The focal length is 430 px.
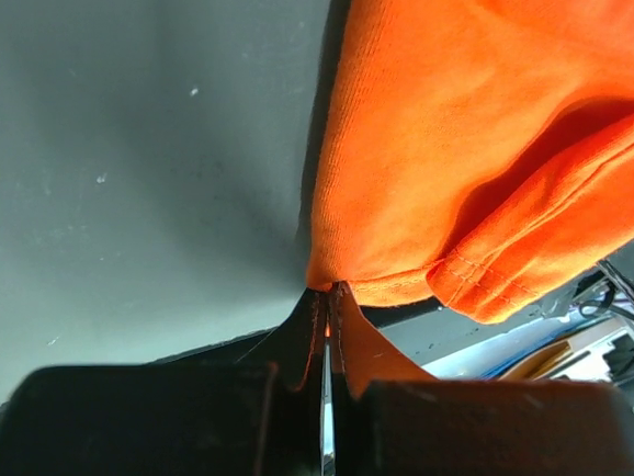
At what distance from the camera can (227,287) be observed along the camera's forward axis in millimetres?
130

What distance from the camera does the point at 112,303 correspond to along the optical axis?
11.2 centimetres

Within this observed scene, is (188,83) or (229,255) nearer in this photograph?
(188,83)

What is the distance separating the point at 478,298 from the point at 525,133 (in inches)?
2.33

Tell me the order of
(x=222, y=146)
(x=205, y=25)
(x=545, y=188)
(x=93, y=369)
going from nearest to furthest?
(x=93, y=369), (x=205, y=25), (x=222, y=146), (x=545, y=188)

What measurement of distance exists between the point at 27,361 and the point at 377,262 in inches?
4.02

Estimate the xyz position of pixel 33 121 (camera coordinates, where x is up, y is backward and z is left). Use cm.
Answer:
(1.7, -6.3, 4.2)

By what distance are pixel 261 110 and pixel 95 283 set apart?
2.32 inches

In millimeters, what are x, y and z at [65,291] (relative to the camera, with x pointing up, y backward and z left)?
(-12, -100, 58)

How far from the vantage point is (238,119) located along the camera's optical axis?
79 millimetres

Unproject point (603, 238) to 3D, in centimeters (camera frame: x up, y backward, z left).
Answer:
(0.0, -12.1, -8.3)

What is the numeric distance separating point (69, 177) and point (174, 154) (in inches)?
0.71

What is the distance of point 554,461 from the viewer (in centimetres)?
2.9

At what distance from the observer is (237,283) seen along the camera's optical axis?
130mm

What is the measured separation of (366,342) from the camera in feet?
0.29

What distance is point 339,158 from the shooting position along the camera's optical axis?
88 mm

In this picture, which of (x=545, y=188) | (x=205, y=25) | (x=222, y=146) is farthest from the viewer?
(x=545, y=188)

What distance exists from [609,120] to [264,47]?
9.1 centimetres

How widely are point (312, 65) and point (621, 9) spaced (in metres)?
0.06

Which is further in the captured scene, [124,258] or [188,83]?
[124,258]

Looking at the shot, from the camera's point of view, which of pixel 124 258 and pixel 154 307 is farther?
pixel 154 307

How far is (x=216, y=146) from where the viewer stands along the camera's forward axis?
82mm

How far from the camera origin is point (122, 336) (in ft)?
0.42
